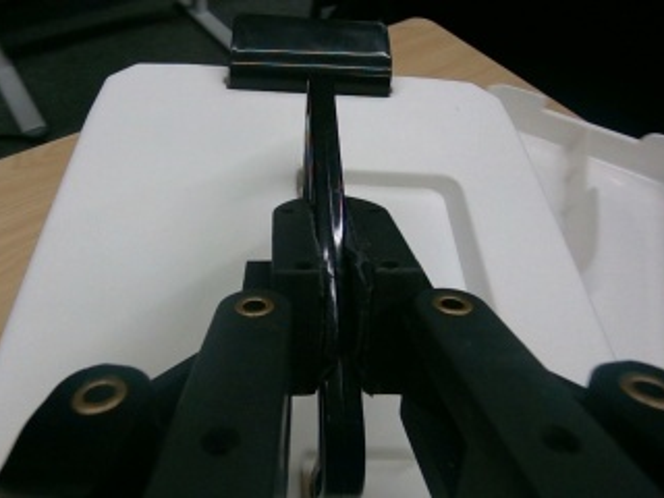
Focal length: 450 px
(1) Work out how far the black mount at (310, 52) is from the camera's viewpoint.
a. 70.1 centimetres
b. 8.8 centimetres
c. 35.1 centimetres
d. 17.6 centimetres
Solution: d
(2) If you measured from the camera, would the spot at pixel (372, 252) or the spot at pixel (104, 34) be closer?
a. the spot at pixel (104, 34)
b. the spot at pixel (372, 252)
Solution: b
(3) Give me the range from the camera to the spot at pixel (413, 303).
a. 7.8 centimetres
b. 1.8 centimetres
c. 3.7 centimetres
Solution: a
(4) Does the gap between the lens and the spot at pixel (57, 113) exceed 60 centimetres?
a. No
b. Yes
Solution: b
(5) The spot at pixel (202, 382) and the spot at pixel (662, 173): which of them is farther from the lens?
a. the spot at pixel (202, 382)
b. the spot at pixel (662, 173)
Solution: b
